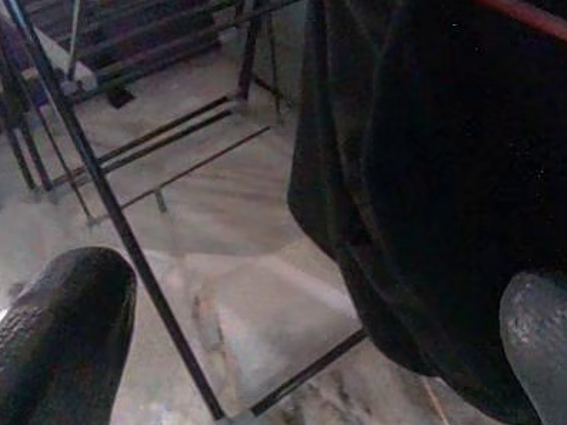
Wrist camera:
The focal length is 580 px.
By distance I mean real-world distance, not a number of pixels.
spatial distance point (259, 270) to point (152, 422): 34.0 cm.
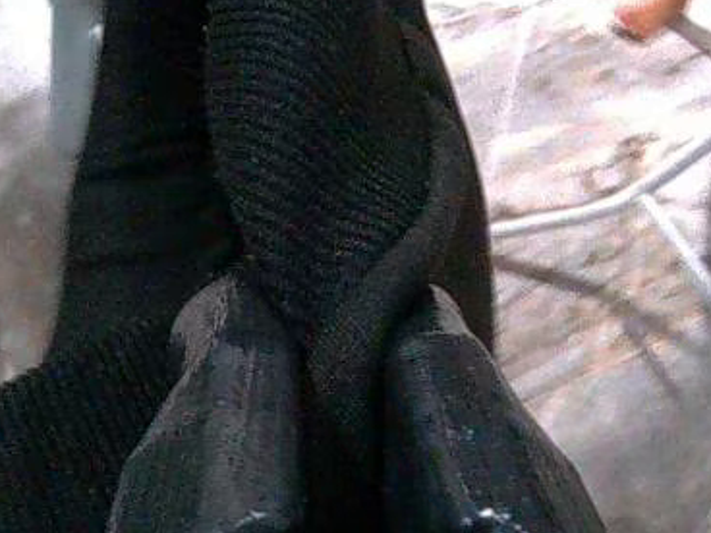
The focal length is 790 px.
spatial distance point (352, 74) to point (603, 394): 100.7 cm.
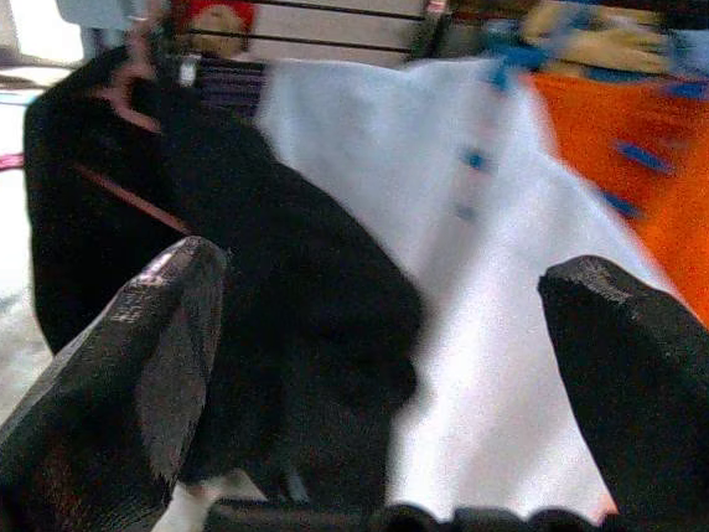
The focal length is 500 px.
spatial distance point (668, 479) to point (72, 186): 40.3 cm.
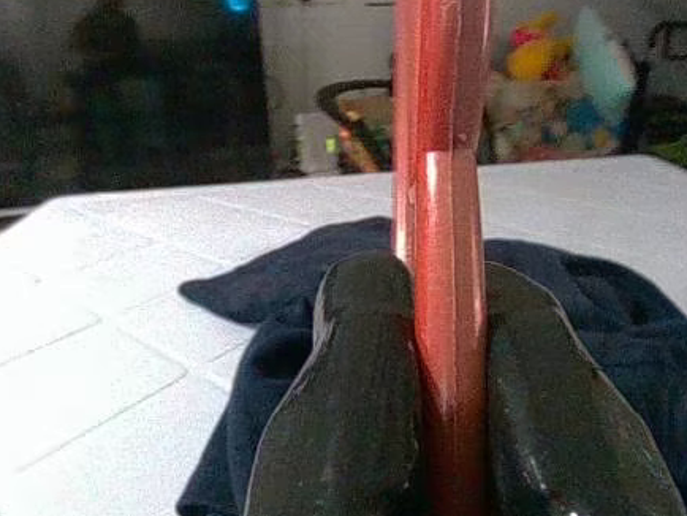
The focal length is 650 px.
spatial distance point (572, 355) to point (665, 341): 20.0 cm.
